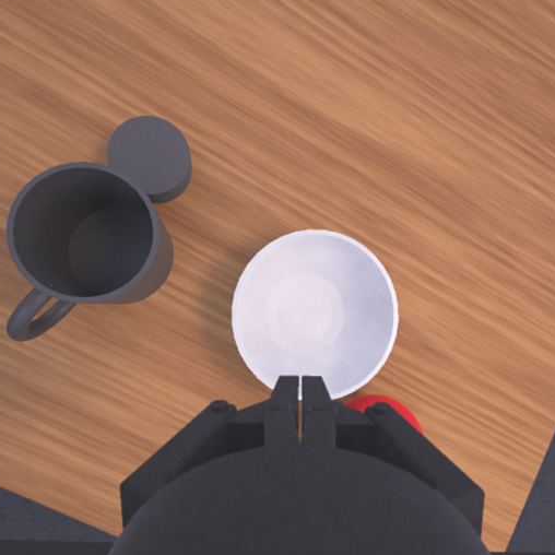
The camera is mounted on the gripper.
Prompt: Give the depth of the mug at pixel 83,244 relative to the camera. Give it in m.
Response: 0.291 meters.

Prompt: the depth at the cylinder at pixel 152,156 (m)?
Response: 0.282 meters.

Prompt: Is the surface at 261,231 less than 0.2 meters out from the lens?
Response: Nope.

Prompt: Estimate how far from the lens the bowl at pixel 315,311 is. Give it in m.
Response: 0.314 meters.

